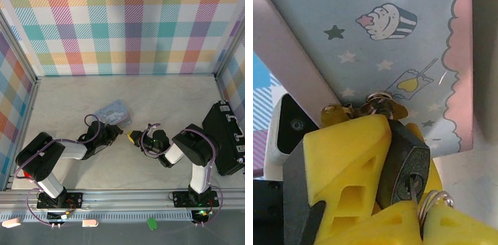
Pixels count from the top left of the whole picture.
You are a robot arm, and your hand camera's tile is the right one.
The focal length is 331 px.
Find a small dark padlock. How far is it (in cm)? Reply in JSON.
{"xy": [406, 164], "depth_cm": 11.7}
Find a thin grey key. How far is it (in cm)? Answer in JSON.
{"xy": [413, 192], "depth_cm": 11.7}
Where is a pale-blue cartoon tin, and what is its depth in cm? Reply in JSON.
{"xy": [377, 3], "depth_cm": 10.5}
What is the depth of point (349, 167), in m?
0.120
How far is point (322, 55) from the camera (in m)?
0.117
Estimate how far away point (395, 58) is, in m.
0.126
